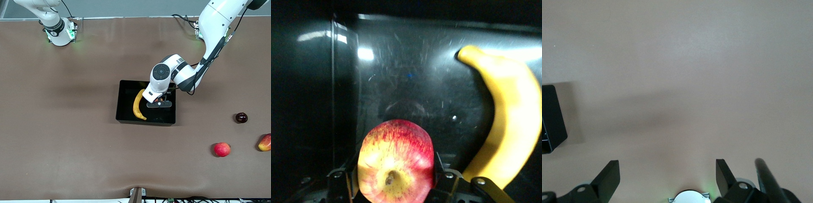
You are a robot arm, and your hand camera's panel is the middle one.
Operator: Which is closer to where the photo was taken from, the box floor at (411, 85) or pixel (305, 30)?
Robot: Pixel (305, 30)
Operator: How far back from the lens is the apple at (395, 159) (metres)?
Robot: About 0.121 m
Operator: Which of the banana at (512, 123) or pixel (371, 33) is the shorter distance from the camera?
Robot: The banana at (512, 123)
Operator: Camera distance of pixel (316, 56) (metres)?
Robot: About 0.163 m
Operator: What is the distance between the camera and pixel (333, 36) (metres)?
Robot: About 0.183 m
